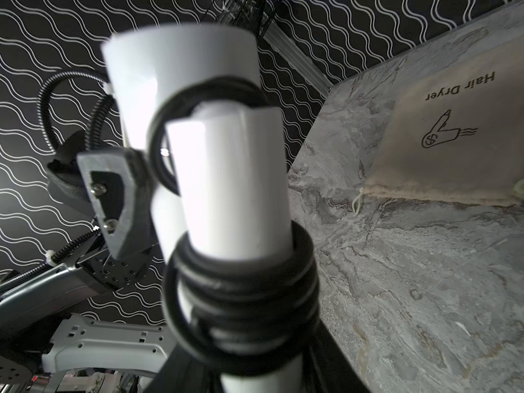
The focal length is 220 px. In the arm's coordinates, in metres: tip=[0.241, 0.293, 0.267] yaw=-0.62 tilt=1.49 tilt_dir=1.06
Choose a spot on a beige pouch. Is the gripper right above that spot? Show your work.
Beige pouch: at (465, 118)
Going straight down, the gripper lands: below the picture
Error right in the picture ~ 0.185 m
Error up in the picture ~ 0.275 m
Picture right, in the arm's axes = (cos(yaw), sin(yaw)) = (cos(-0.62), sin(-0.62)) = (0.814, -0.581)
Picture up, in the arm's axes = (-sin(yaw), cos(yaw)) = (0.581, 0.814)
Move = error right * picture right + error up * picture up = 0.185 * (0.814, -0.581) + 0.275 * (0.581, 0.814) = (0.310, 0.116) m
Goal = tip + move = (0.241, 0.293) + (0.310, 0.116) = (0.551, 0.409) m
Length of the move = sqrt(0.310**2 + 0.116**2) = 0.331 m
Lined up (within 0.02 m)? 0.331 >= 0.02, so no
